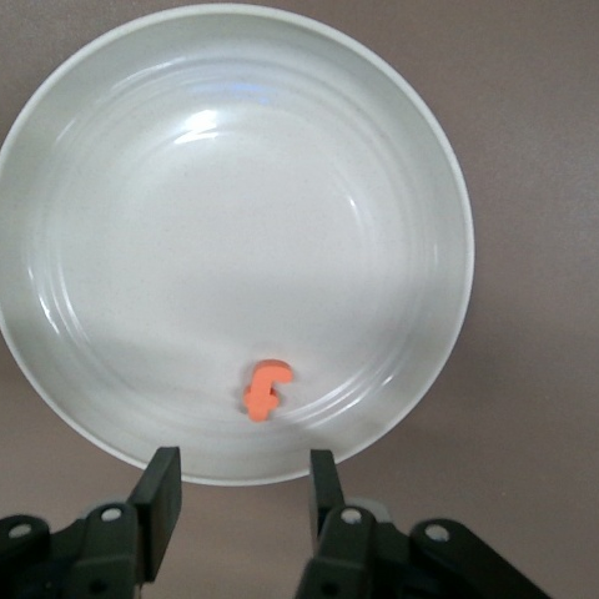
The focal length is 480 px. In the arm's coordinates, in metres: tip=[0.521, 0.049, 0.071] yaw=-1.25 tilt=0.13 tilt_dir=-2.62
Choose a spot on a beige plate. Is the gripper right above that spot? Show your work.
Beige plate: pixel (102, 150)
Where the gripper would land: (250, 395)
Offset right in the picture ≈ -0.058 m
Offset up in the picture ≈ 0.110 m
Picture right, in the arm's axes = (cos(yaw), sin(yaw)) = (cos(-1.25), sin(-1.25)) = (0.315, -0.949)
Picture up, in the arm's axes = (-sin(yaw), cos(yaw)) = (0.949, 0.315)
Move = offset right × picture right + offset up × picture up = -0.058 × (0.315, -0.949) + 0.110 × (0.949, 0.315) = (0.086, 0.090) m
New position = tip + move = (0.521, 0.049) + (0.086, 0.090) = (0.607, 0.139) m
Distance to move = √(0.086² + 0.090²) = 0.124 m
Lined up (within 0.02 m)? 0.124 ≥ 0.02, so no
